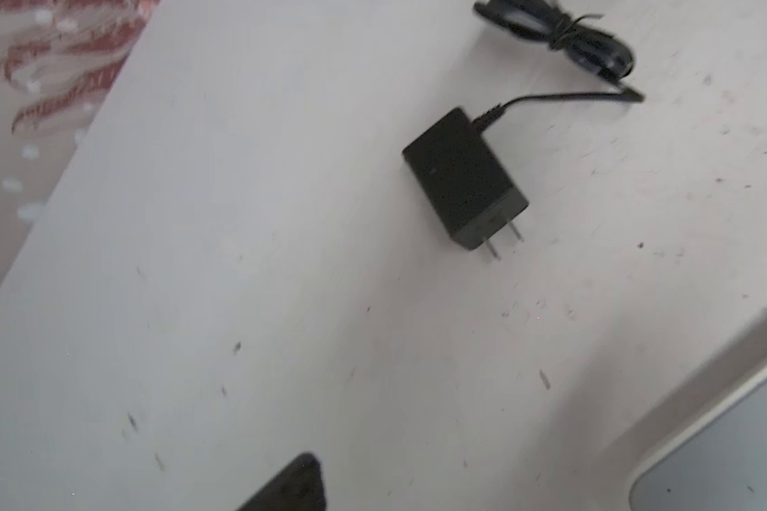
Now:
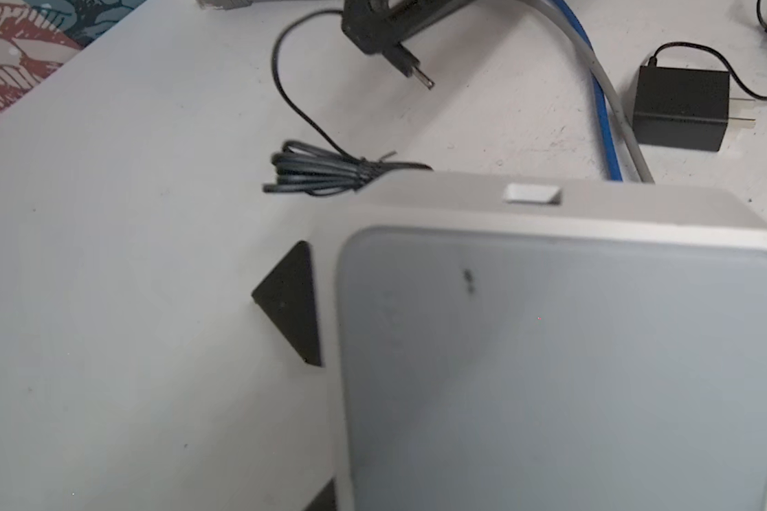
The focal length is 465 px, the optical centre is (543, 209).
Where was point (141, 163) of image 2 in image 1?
[276, 39]
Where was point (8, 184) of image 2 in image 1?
[180, 73]
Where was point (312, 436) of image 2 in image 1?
[476, 306]
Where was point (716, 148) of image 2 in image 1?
out of view
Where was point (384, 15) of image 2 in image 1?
moved
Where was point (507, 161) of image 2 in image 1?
out of view
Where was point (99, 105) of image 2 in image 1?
out of view
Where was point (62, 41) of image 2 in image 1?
out of view
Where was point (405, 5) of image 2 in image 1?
moved
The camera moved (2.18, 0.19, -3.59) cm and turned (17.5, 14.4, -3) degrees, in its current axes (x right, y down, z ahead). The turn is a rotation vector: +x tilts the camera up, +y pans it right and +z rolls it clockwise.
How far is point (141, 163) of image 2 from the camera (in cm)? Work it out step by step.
Same point in image 1: (276, 39)
Lens distortion: small, but non-square pixels can throw off triangulation
Depth ≈ 30.8 cm
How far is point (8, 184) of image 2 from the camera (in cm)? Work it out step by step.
Same point in image 1: (180, 73)
Lens distortion: small, but non-square pixels can throw off triangulation
Depth ≈ 31.5 cm
